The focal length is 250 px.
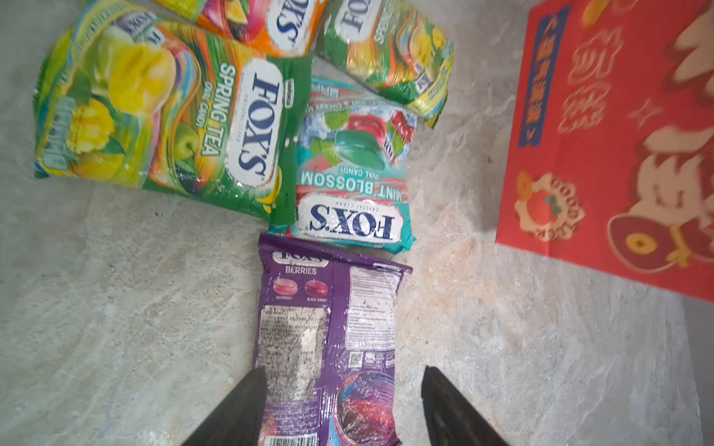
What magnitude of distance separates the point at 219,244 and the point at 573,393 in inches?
18.07

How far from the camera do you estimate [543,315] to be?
32.4 cm

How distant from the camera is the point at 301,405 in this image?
0.170 meters

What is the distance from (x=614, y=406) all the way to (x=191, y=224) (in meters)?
0.579

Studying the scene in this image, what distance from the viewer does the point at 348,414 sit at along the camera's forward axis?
0.606 ft

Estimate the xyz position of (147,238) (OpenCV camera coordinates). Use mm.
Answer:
(-142, 2, 178)

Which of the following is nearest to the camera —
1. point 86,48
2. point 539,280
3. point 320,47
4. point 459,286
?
point 86,48

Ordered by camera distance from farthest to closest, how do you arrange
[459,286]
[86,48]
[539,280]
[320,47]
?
[539,280]
[459,286]
[320,47]
[86,48]

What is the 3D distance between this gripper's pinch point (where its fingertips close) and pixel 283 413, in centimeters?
10.3

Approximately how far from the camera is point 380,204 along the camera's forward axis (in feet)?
0.690

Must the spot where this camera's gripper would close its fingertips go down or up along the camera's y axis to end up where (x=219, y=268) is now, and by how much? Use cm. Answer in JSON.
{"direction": "up", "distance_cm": 2.6}

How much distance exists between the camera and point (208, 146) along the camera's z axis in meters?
0.174

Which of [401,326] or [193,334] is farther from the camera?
[401,326]

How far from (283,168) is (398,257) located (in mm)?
137

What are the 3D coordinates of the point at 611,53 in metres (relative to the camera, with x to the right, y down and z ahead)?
(0.190, -0.122, 0.179)

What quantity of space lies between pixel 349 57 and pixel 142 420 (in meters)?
0.311

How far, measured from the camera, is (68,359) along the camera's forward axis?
0.154 m

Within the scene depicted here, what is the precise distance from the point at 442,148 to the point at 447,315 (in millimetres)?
179

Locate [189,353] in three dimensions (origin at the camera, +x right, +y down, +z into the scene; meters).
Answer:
(-0.112, 0.080, 0.178)

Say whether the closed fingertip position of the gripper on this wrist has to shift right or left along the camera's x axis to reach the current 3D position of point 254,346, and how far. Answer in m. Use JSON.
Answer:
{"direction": "left", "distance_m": 0.066}

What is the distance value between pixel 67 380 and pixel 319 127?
230mm

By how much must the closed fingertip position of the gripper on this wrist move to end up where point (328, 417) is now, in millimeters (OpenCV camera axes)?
(-13, 72, 83)

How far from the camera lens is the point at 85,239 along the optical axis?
0.540 ft

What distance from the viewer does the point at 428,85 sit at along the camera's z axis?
25.3 cm

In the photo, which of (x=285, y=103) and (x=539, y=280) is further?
(x=539, y=280)

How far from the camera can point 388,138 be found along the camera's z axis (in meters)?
0.227

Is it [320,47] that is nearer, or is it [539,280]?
[320,47]
